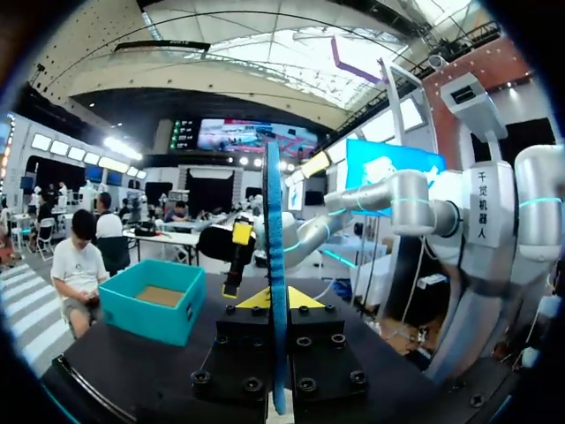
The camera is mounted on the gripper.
Estimate the distance between the camera and the spot at pixel (310,166). [feet] Answer in JSON.
Answer:
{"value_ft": 19.7}
Estimate the distance between the camera and the spot at pixel (131,127). [feet] Answer in JSON.
Answer:
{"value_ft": 15.7}
Estimate the distance between the camera and the spot at pixel (192,89). [feet] Answer in JSON.
Answer:
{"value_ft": 13.5}
Estimate the distance between the camera and the spot at pixel (342,147). [feet] Answer in JSON.
Answer:
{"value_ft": 15.2}
Estimate the distance between the camera and the spot at pixel (172,168). [feet] Answer in JSON.
Answer:
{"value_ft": 18.3}
